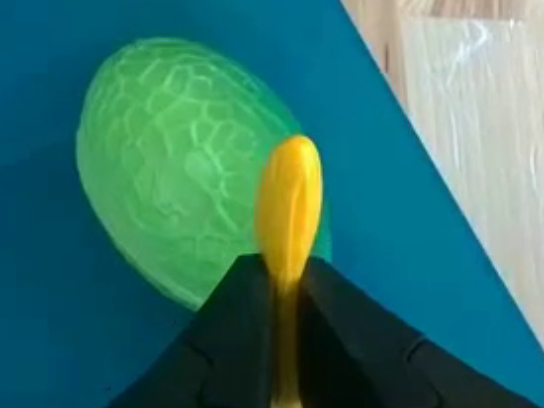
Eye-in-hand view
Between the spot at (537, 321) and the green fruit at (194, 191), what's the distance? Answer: Approximately 10.4cm
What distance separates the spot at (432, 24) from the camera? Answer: Approximately 20.2cm
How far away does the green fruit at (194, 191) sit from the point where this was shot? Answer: Approximately 12.7cm
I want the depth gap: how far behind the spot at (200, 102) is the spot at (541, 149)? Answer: Approximately 6.2cm
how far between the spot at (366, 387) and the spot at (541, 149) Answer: Approximately 14.6cm
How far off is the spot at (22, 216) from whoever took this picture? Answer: Approximately 16.6cm
